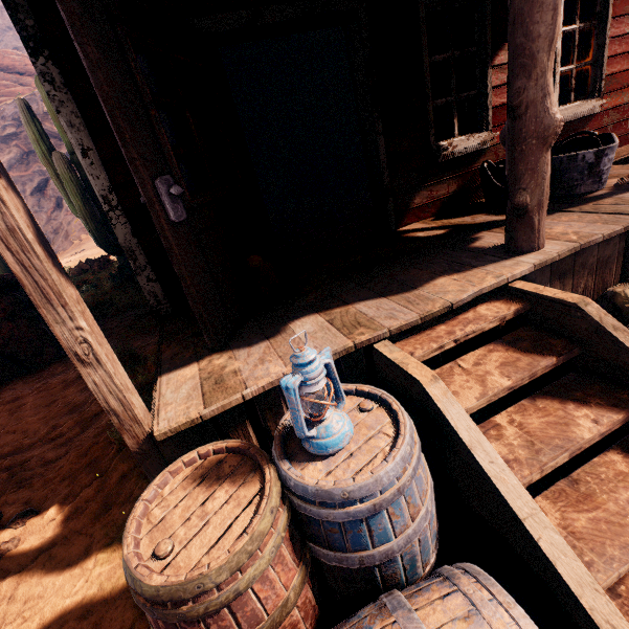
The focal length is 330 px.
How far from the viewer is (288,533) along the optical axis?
4.17 ft

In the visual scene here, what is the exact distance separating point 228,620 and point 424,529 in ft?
2.65

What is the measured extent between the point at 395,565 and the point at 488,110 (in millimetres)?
4831

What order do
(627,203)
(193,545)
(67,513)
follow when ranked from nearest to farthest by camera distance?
(193,545)
(67,513)
(627,203)

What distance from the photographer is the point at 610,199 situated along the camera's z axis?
3.32 meters

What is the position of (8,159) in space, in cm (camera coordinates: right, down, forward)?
(-2422, -1224, 2637)

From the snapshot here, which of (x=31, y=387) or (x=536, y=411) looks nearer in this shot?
(x=536, y=411)

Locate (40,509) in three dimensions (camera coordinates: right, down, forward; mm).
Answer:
(-2238, 1591, 2693)

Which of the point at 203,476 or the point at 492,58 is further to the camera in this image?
the point at 492,58

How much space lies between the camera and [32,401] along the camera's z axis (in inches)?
173

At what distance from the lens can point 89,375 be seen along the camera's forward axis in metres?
1.68

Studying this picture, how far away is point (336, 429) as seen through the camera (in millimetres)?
1376

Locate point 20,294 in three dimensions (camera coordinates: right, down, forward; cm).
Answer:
(-471, -31, 531)

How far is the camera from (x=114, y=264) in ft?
37.9

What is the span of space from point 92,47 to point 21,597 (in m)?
3.22

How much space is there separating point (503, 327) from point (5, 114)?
133ft

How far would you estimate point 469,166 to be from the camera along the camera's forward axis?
14.2 ft

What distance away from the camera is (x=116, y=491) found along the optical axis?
2.67 meters

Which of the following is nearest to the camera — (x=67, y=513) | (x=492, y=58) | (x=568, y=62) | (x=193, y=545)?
(x=193, y=545)

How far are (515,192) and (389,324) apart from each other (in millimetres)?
1423

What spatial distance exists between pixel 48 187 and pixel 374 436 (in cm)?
3352

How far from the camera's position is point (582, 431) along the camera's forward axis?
1766 millimetres

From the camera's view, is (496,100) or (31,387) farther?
(31,387)
